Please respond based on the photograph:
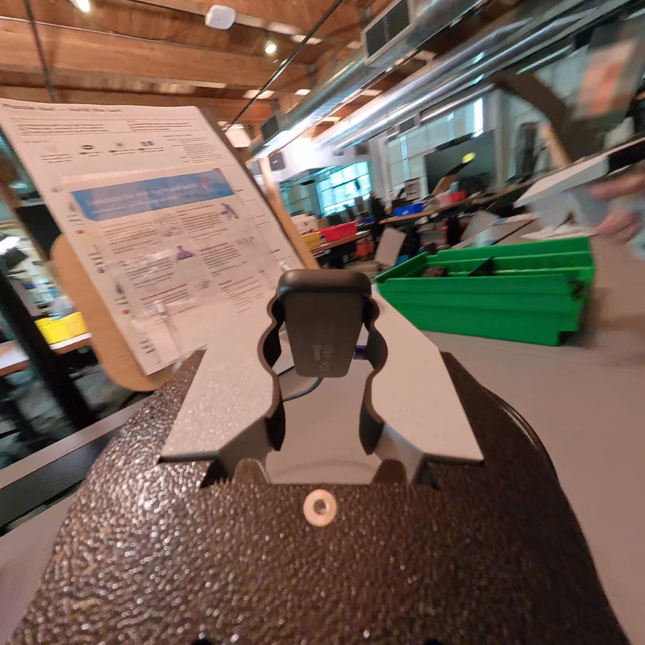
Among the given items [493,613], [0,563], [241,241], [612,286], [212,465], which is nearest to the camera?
[493,613]

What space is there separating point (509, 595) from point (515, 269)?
60.7cm

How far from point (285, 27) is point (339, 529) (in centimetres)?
462.7

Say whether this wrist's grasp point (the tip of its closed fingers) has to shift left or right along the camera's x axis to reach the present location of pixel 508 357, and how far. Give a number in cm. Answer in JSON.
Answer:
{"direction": "right", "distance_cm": 25.0}

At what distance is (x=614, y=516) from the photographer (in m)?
0.181

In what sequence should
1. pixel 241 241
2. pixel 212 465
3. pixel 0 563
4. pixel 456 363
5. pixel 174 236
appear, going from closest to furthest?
pixel 212 465, pixel 456 363, pixel 0 563, pixel 174 236, pixel 241 241

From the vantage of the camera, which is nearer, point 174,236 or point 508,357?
point 508,357

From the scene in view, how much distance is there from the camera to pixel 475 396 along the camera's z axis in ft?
0.253

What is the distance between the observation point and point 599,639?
1.55 inches

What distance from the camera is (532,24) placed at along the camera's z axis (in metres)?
3.912

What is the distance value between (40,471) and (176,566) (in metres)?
0.526

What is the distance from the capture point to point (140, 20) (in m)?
3.012

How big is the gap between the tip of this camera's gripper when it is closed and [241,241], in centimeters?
33.9

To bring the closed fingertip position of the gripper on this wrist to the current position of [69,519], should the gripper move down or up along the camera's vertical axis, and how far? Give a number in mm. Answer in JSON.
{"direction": "down", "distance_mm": 52}

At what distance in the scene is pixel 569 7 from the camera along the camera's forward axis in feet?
11.933

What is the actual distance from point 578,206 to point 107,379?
351.4 cm

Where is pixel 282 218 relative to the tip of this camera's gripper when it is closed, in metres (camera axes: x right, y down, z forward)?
(-0.074, -0.175, 0.342)

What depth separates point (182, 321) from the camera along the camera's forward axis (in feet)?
1.187

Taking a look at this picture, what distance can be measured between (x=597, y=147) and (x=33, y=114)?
1357 millimetres

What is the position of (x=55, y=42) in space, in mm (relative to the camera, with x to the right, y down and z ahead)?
(-2792, -2932, 2834)

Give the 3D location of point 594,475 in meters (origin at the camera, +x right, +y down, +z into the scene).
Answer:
(0.208, 0.117, 0.207)

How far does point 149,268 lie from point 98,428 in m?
0.298

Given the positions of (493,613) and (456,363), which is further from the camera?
(456,363)

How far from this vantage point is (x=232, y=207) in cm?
45.4

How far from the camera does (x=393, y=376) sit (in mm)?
84

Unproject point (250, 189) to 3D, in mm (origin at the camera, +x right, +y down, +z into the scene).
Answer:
(-129, -239, 485)

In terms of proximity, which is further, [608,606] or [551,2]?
[551,2]
